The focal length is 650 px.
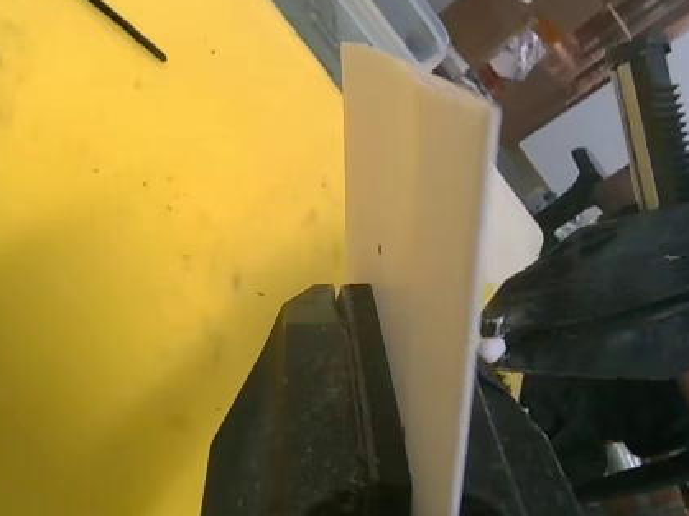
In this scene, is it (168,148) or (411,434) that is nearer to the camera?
(411,434)

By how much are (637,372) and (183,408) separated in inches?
4.77

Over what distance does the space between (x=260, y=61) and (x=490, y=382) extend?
30.1cm

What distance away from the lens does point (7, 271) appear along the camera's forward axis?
0.16 m

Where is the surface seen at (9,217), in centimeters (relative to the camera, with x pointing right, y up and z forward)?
(-9.2, 1.1, 17.2)

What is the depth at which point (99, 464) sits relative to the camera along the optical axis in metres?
0.16

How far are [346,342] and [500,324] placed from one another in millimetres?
50

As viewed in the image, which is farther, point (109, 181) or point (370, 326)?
point (109, 181)

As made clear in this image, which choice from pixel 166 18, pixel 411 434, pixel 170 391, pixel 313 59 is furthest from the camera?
pixel 313 59

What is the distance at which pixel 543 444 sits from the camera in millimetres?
68

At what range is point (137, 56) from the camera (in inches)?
9.98

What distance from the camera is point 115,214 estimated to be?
0.20m

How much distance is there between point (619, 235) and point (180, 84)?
19.6 centimetres

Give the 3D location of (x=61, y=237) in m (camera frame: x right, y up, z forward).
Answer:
(-0.082, 0.006, 0.183)

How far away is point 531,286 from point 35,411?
11.7cm

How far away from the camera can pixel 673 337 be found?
127 mm

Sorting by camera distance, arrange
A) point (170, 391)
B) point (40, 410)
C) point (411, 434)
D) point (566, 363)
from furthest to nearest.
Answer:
point (170, 391), point (40, 410), point (566, 363), point (411, 434)

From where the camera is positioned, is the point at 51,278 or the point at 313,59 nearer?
the point at 51,278

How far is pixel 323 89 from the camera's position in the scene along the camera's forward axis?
1.277 feet

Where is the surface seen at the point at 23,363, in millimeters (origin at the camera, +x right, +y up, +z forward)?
(-79, -26, 155)

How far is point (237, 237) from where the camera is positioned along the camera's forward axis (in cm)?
24.5

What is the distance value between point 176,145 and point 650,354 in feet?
0.59

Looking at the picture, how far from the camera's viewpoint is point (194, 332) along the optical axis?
8.06 inches
